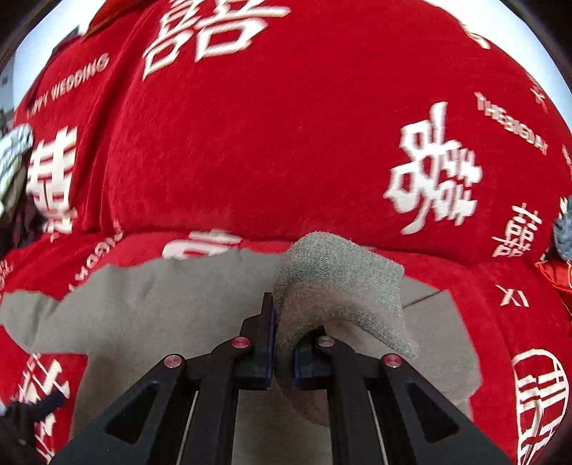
Question: Which one is less deep in the scene, point (330,100) or point (113,114)?
Answer: point (330,100)

Question: Measure how much further back point (408,275) is relative to point (395,301). I need it in centimetres.
Answer: 19.8 centimeters

Question: How far away does point (283,117) sit from the point where this was shot in centimetres?
Answer: 24.3 centimeters

Question: How far is it from point (408,275) over to point (247,158) in centimetres?
Answer: 29.3 centimeters

